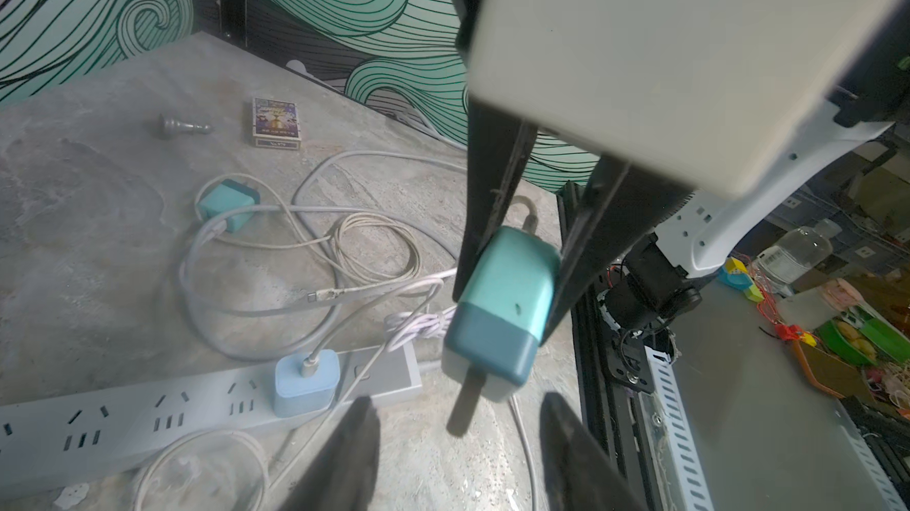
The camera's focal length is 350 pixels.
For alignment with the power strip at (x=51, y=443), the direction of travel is left.
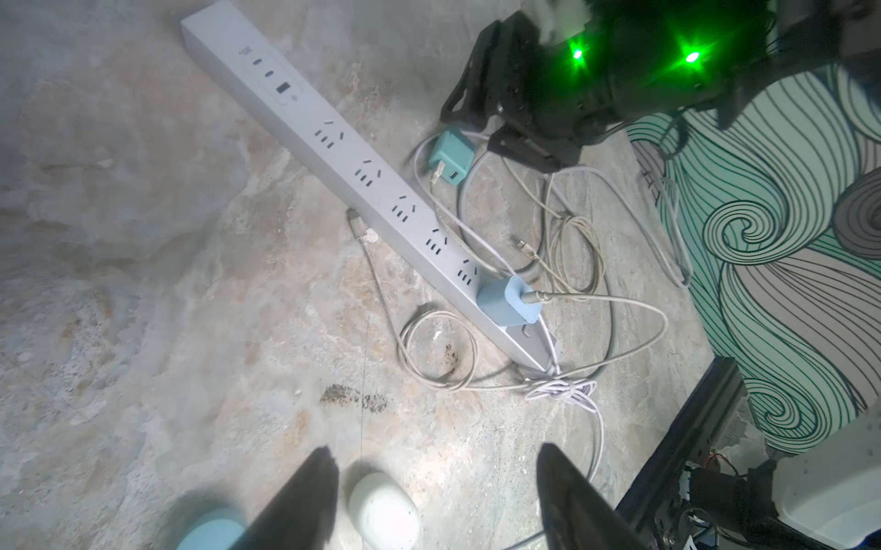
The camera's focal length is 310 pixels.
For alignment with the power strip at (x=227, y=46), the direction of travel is left.
